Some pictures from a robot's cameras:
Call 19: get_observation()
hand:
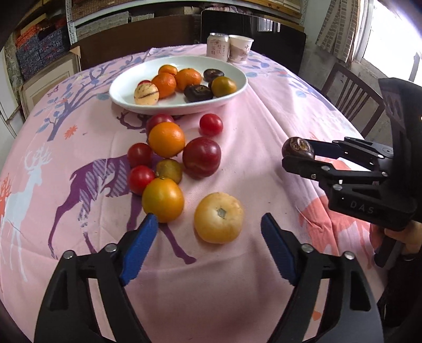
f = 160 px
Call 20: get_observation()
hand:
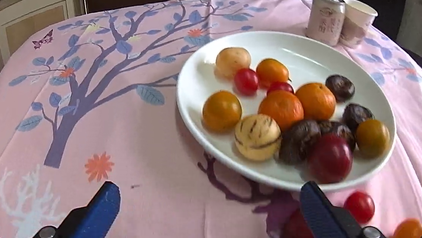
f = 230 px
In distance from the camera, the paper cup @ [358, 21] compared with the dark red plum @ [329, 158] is farther.
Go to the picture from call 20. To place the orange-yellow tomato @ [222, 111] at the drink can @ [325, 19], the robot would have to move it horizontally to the right in the image.
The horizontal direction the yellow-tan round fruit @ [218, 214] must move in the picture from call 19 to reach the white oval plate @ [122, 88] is left.
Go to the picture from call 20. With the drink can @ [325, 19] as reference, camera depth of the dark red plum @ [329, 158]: closer.
